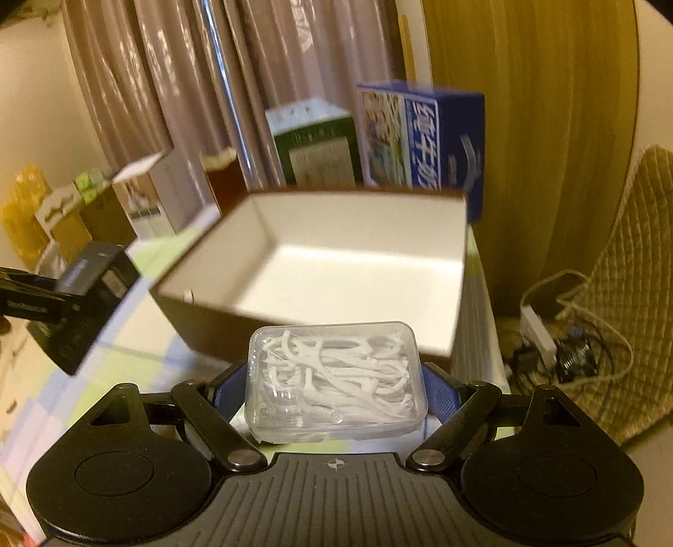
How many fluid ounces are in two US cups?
Two US cups hold 16 US fluid ounces.
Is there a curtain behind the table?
Yes, a shiny pinkish-brown one
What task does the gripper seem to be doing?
Moving a case of floss picks, perhaps into the open box
Please report the distance between the lens and the spot at pixel 315,508. In mm, please. Return JSON.
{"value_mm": 44}
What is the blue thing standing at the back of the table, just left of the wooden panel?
It is a blue box with large white writing on its side.
